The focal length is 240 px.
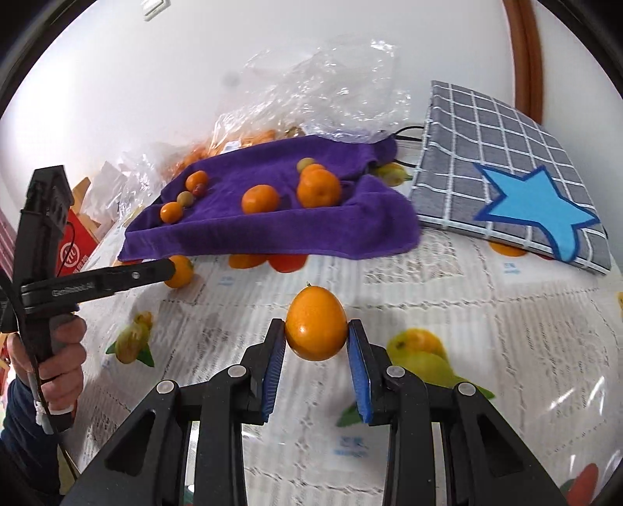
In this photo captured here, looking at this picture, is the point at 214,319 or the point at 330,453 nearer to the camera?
the point at 330,453

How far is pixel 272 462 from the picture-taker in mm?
100

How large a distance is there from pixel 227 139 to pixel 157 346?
17.14 inches

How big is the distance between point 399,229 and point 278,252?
10.7 centimetres

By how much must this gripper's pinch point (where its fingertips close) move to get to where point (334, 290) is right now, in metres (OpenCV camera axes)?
(0.012, -0.018, 0.048)

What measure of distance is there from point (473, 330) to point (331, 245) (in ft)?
0.415

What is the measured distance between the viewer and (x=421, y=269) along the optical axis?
0.169 metres

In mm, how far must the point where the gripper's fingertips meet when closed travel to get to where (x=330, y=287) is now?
55

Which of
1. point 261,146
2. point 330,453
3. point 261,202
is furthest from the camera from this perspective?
point 261,146

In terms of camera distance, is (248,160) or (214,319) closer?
(214,319)

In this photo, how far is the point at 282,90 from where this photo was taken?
0.381m

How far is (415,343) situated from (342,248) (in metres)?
0.094

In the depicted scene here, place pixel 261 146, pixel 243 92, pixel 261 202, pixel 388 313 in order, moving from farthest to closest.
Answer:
pixel 243 92 → pixel 261 146 → pixel 261 202 → pixel 388 313

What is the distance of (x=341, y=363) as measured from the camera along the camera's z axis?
0.138m

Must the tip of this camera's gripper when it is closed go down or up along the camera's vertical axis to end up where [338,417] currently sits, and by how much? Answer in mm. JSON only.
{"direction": "down", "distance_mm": 48}

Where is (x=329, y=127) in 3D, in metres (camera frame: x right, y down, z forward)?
(0.020, -0.205, 0.315)

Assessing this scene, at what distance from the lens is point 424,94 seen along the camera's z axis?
375 mm

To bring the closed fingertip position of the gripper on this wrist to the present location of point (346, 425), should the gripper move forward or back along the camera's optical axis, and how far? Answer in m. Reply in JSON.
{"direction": "back", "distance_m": 0.021}

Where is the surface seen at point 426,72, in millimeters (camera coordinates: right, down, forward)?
(229, -399, 335)

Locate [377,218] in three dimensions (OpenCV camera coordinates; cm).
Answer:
(4.6, -3.5, 17.7)

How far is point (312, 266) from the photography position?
199 millimetres

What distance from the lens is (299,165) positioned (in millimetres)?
294

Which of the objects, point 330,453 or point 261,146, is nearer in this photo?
point 330,453

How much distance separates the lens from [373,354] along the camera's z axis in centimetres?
9.1

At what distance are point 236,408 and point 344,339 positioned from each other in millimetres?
65

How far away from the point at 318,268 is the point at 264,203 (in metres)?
0.096

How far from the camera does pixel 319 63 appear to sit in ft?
0.918
